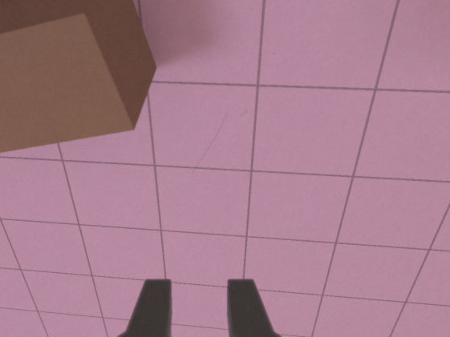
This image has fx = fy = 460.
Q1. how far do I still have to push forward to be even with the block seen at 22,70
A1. 2 inches.

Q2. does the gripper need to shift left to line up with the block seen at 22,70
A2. Yep.

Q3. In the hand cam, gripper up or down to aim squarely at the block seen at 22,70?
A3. Up.

